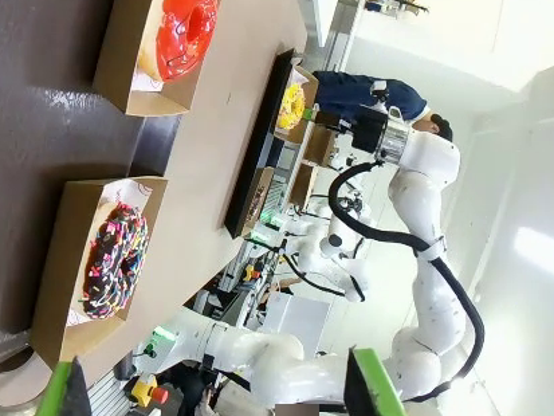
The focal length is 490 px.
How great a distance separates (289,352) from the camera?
1.139m

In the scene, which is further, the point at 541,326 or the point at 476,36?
the point at 476,36

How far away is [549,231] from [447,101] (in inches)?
84.71

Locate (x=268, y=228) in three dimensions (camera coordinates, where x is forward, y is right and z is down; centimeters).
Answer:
(295.5, -4.7, 12.6)

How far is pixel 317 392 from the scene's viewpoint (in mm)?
1055

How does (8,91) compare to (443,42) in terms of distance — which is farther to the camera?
(443,42)

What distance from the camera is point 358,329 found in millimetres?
4260

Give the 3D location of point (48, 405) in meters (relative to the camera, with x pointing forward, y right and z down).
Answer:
(0.101, -0.054, 0.048)

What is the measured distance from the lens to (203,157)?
0.663m

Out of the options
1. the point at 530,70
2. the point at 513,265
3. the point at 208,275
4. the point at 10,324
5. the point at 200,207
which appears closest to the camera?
the point at 10,324

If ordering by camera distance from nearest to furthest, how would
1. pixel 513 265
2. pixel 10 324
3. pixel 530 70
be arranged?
pixel 10 324 < pixel 513 265 < pixel 530 70

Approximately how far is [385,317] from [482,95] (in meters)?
2.414

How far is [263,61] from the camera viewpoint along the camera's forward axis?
0.814 m

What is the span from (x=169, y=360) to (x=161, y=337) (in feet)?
0.240

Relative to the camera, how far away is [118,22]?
11.01 inches

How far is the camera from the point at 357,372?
126 mm

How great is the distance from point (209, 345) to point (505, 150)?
407.3 cm

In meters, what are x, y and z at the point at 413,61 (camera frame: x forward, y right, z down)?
(4.512, 1.362, -1.428)

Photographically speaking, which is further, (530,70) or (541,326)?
(530,70)

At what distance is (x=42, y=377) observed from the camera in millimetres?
358

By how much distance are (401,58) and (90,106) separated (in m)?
4.640

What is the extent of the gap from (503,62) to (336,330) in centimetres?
307.9

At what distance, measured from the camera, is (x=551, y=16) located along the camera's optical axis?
397.4 cm
